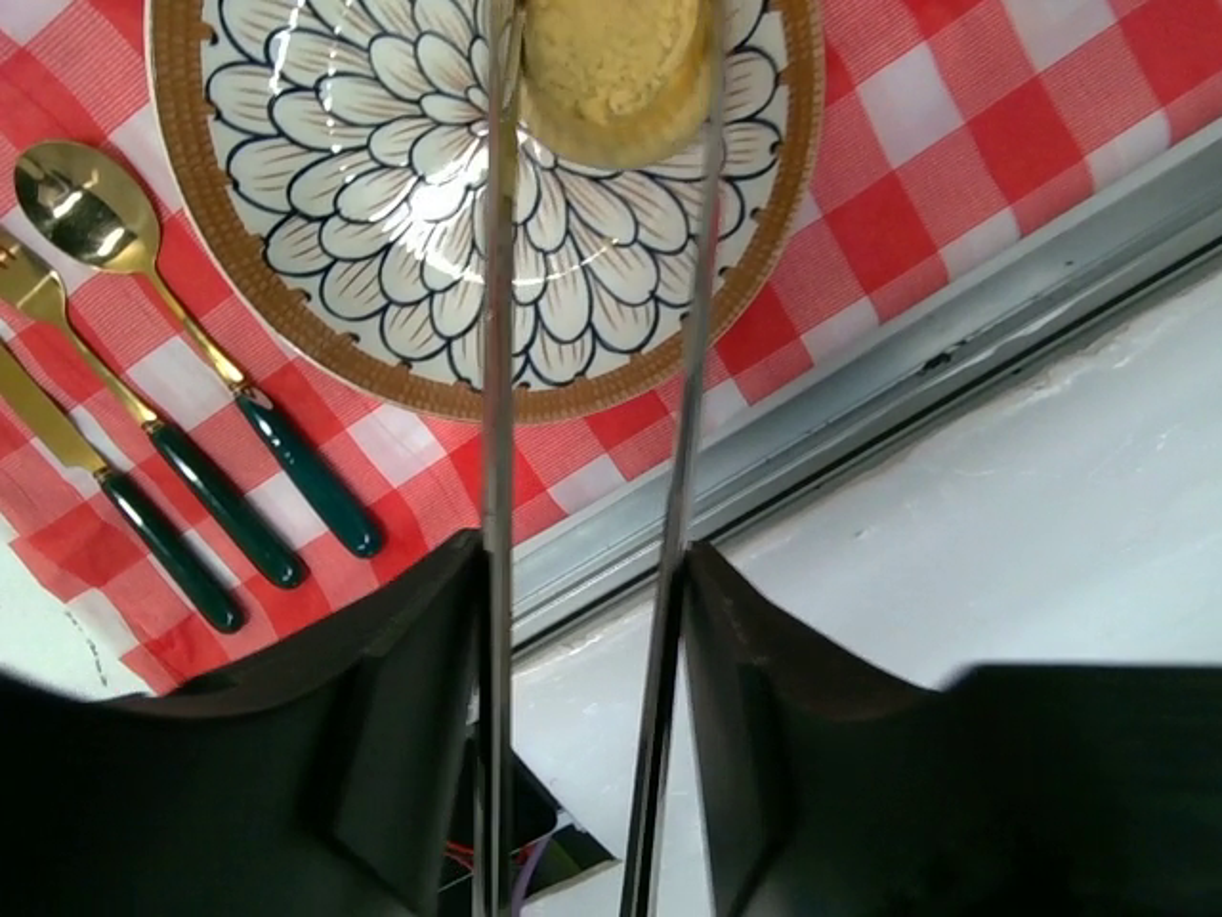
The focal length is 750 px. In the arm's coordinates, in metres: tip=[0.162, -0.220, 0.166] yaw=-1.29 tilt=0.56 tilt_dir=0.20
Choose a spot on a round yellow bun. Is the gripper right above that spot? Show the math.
Round yellow bun: at (617, 77)
Going straight down, the gripper lands at: (578, 404)
Offset right in the image ≈ 0.011 m
Offset up in the image ≈ 0.101 m
Image right, in the arm's axes = (cos(yaw), sin(yaw)) = (cos(-1.29), sin(-1.29)) = (0.277, -0.961)
Image up, in the arm's axes = (-sin(yaw), cos(yaw)) = (0.961, 0.277)
Move = offset right * image right + offset up * image up = 0.011 * (0.277, -0.961) + 0.101 * (0.961, 0.277) = (0.100, 0.017) m
Target = tip + move = (0.162, -0.220) + (0.100, 0.017) = (0.262, -0.203) m
Distance to move = sqrt(0.100^2 + 0.017^2) = 0.101 m
Lined up (within 0.02 m)? 0.101 >= 0.02, so no
